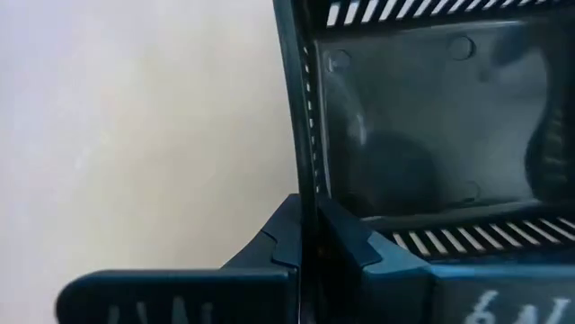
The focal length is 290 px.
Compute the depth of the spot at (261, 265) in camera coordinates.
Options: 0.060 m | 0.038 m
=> 0.060 m
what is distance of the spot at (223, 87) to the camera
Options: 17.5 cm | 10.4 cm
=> 17.5 cm
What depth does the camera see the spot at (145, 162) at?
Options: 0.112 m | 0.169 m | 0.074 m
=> 0.169 m
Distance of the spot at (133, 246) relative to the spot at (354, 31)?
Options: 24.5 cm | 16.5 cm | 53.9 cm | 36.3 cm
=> 16.5 cm
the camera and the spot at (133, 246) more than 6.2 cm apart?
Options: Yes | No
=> Yes
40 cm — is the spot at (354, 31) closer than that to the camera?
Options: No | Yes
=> Yes
